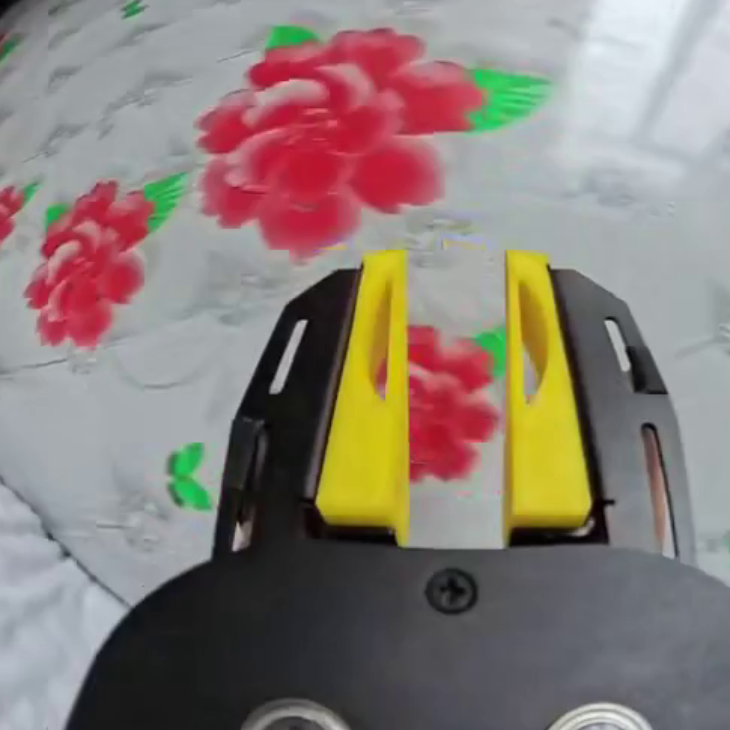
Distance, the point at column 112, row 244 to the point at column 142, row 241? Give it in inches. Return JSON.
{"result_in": 1.4}
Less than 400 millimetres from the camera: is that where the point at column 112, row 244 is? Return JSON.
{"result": true}
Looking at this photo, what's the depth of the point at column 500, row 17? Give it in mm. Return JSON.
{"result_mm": 303}
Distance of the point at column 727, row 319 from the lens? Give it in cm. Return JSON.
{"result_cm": 22.0}
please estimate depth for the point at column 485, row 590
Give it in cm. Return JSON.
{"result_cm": 5.1}
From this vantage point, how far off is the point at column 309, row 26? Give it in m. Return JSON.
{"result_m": 0.340}
